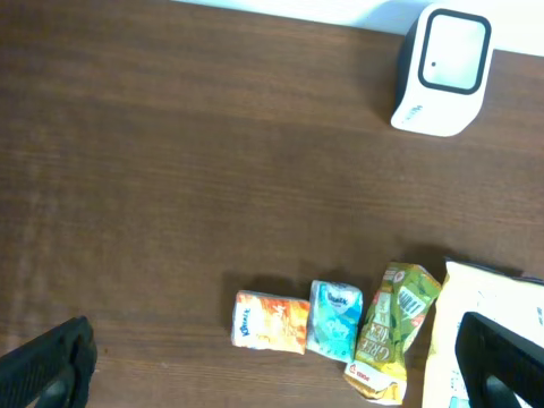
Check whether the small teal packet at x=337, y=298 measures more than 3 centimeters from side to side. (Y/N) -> Y
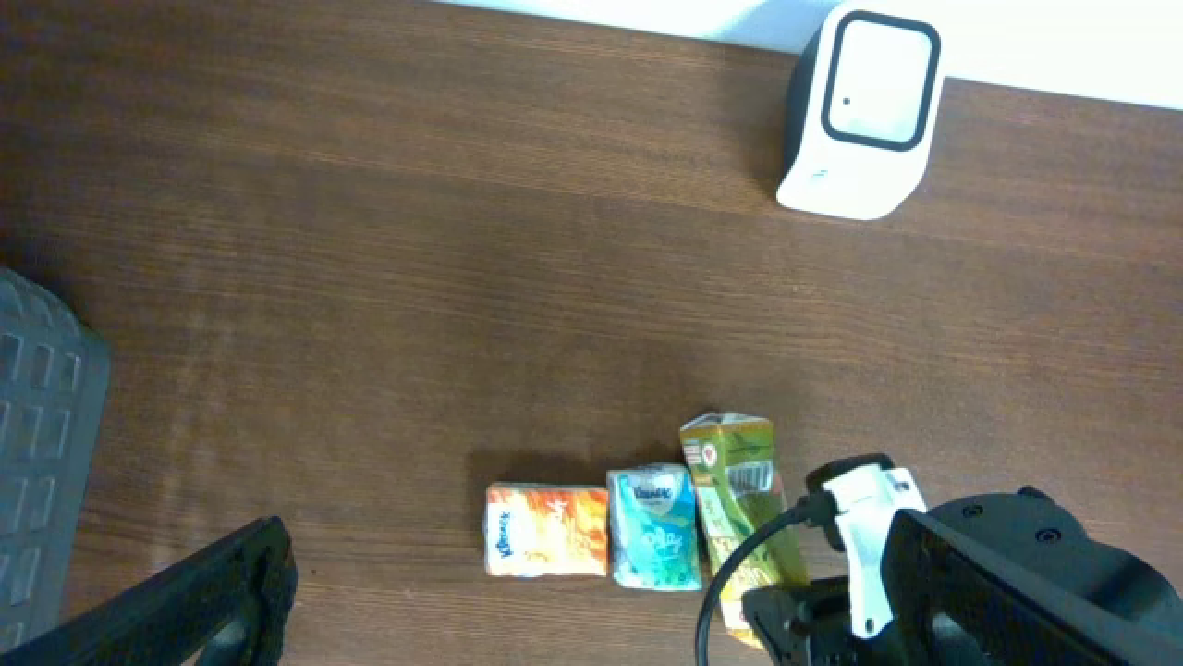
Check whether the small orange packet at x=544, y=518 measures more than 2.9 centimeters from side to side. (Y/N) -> Y
